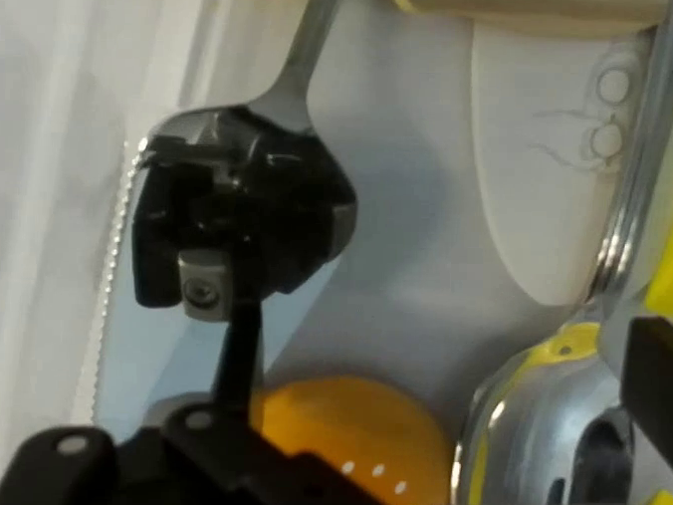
[INFO] depth of the spoon at pixel <537, 436>: 19.8 cm
[INFO] distance from camera to the metal utensil at pixel <318, 18>: 16.4 cm
[INFO] depth reading for the point at <534, 250>: 19.2 cm
[INFO] the point at <12, 215> depth estimate: 17.1 cm
